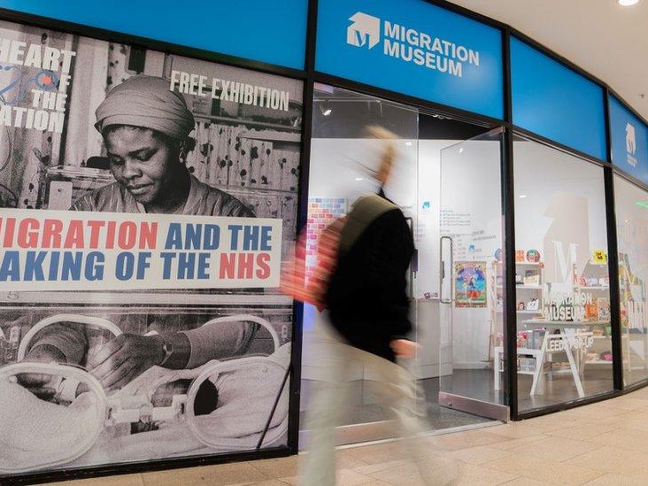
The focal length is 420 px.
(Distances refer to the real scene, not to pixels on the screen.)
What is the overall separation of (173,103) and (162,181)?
1.56 ft

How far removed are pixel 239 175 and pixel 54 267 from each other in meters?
1.14

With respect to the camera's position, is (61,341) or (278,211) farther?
(278,211)

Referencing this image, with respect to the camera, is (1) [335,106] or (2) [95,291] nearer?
(2) [95,291]

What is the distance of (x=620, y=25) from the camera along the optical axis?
13.4ft

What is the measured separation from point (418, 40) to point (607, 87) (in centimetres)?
308

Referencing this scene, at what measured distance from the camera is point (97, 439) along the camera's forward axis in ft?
6.79

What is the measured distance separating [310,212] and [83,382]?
2176 millimetres

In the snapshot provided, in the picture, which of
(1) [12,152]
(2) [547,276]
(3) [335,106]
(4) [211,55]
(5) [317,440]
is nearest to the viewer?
(5) [317,440]

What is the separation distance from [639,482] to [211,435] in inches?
92.0

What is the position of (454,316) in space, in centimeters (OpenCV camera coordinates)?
(153, 87, 511)

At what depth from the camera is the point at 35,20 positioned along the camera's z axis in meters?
2.09

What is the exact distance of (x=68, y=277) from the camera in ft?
6.81

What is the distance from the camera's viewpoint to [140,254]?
2.24 metres

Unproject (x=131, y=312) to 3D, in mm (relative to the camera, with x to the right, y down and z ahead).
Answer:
(-1050, 380, 2200)

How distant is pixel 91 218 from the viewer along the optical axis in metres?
2.15

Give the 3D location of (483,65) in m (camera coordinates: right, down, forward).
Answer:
(1.40, -1.57, 3.82)

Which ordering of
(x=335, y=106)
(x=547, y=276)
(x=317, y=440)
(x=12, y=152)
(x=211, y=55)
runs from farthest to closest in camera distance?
(x=547, y=276) → (x=335, y=106) → (x=211, y=55) → (x=12, y=152) → (x=317, y=440)

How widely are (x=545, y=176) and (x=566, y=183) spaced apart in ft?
0.85

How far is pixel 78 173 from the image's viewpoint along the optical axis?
2.15 m

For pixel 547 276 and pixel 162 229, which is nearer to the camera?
pixel 162 229

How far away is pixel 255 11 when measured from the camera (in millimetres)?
2679

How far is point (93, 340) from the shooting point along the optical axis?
2104 mm
